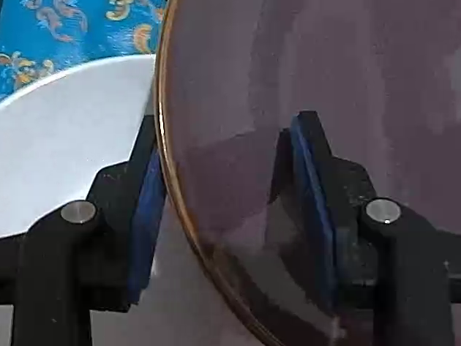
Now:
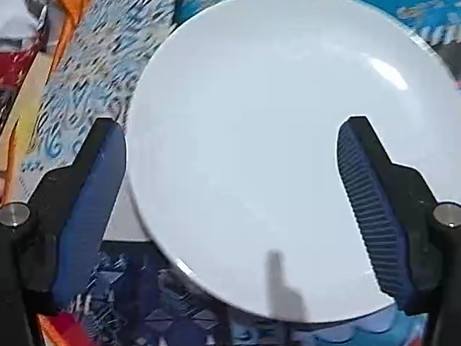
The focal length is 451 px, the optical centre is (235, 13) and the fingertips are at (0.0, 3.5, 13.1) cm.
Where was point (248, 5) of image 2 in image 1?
[77, 91]
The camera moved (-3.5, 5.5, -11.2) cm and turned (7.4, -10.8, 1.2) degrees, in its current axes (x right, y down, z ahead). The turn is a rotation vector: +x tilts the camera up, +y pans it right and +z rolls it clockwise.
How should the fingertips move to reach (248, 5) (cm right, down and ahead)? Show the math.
Match in image 1: (77, 91)
Lens distortion: noticeable, but triangulation still works here
Corrected for the turn = (77, 91) rotated by (-7.4, 10.8, -1.2) degrees = (167, 150)
Shift in y = 150 - 5 = 145 px
Pixels from centre = 150 - 13 = 137 px
Depth = (focal length * move down - pixels from centre * move ahead) / shift = (451 * 5.5 - 137 * (-11.2)) / 145 = (2480.5 - (-1534.4)) / 145 = 4014.9 / 145 = 27.7 cm
Right of the camera = (x - centre x) * depth / focal length = (248 - 235) * 27.7 / 451 = 0.8 cm
Down from the camera = (y - centre y) * depth / focal length = (5 - 13) * 27.7 / 451 = -0.5 cm
Offset = (right, down, depth) - fingertips = (0.8, -0.5, 27.7) - (0.0, 3.5, 13.1) = (0.8, -4.0, 14.6) cm
Is that point where the fingertips would close? no
